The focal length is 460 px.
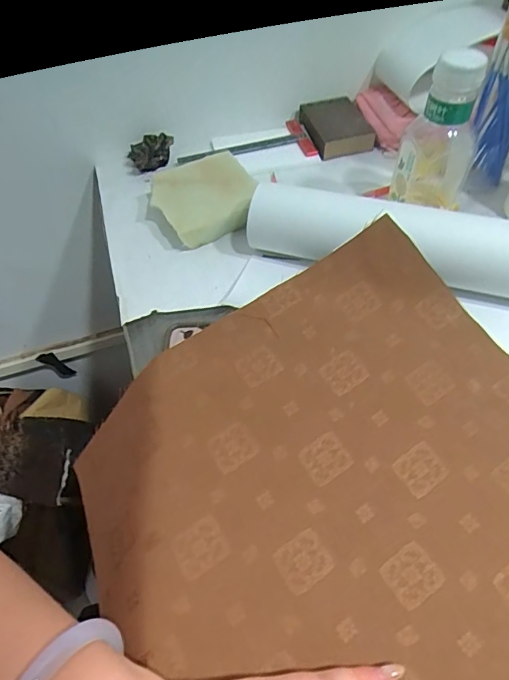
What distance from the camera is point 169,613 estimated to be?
28.3 centimetres

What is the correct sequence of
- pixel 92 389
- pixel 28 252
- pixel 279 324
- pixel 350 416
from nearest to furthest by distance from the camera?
pixel 350 416
pixel 279 324
pixel 28 252
pixel 92 389

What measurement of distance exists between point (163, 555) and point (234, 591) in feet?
0.170

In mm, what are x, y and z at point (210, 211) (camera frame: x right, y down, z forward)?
(-46, -134, 479)

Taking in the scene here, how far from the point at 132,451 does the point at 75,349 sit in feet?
1.784

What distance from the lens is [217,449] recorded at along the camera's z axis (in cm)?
33.9

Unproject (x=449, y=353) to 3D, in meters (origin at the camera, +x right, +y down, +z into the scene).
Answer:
(0.161, 0.011, 0.378)

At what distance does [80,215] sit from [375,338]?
0.439m

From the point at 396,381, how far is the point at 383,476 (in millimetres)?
78

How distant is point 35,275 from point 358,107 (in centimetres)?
59.1

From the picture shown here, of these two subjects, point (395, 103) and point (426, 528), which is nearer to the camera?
point (426, 528)

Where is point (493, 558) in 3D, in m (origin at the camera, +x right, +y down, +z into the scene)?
(0.155, 0.142, 0.296)

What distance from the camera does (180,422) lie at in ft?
1.151

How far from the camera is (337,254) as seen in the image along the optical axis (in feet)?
1.363

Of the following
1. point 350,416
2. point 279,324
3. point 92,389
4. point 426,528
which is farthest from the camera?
point 92,389

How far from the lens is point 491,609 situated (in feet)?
0.914

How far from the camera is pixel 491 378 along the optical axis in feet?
1.199

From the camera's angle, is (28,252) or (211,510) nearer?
(211,510)

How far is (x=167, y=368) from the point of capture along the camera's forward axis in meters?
0.383

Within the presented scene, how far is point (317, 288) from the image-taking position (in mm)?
407

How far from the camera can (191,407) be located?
35.6 centimetres

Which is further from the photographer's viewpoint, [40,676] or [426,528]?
[426,528]

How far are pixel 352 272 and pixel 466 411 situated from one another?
149 millimetres
